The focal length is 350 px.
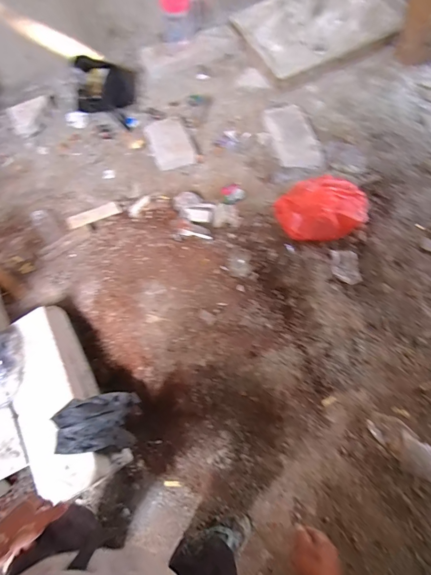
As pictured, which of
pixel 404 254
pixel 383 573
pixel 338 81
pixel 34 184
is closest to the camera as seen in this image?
pixel 383 573

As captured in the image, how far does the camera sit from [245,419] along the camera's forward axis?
1.213 m

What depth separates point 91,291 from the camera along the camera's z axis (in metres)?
1.316

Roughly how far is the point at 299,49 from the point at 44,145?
1454 millimetres

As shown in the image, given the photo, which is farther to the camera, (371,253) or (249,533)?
(371,253)

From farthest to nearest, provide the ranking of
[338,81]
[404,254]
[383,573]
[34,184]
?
[338,81] → [34,184] → [404,254] → [383,573]

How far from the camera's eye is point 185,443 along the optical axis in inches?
46.10

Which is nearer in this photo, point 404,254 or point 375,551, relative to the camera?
point 375,551

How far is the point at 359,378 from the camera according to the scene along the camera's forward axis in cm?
131.7

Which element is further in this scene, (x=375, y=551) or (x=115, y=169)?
(x=115, y=169)

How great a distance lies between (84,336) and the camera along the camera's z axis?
4.172 ft

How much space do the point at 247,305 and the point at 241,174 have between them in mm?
693

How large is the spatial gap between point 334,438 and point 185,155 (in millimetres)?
1406

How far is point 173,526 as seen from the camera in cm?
110.7

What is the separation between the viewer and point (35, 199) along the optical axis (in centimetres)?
163.3

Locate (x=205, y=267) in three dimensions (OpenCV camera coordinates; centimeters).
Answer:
(-4.0, -8.2, 143.5)

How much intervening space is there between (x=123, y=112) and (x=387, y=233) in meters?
1.449

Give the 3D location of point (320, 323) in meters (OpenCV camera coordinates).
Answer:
(0.411, 0.139, 1.361)

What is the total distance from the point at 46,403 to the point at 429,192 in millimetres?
1777

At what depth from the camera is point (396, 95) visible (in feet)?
5.960

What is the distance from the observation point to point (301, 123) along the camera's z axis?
1740 mm

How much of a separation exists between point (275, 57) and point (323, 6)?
1.379 feet

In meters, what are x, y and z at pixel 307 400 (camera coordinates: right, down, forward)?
(0.327, 0.402, 1.243)
